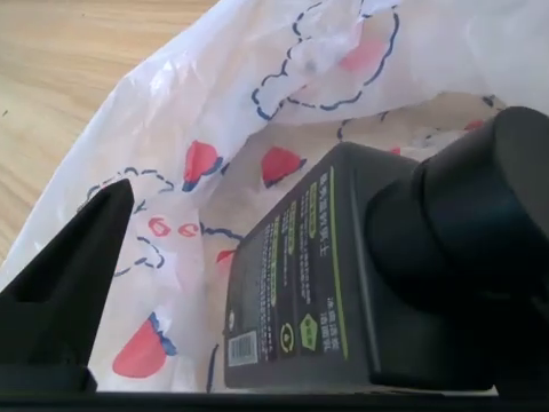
What depth does the camera see the spot at (108, 219) at? (Unit: metres) Answer in a sentence.
The depth of the spot at (108, 219) is 0.096 m.
How far is the spot at (215, 340) from where the picture was taken? (Unit: metres) Answer in a sentence.
Seen from the camera, the spot at (215, 340) lies at a depth of 0.166 m.
How far is the spot at (114, 230) to the spot at (108, 219)? (Unit: metres) Answer in a sentence.
The spot at (114, 230) and the spot at (108, 219) are 0.005 m apart.
closer one? the spot at (448, 74) / the spot at (95, 72)
Answer in a sentence.
Of the spot at (448, 74) and the spot at (95, 72), the camera is closer to the spot at (448, 74).
The spot at (114, 230) or the spot at (530, 23): which one is nearer the camera? Answer in a sentence.
Of the spot at (114, 230) and the spot at (530, 23), the shallower in depth is the spot at (114, 230).
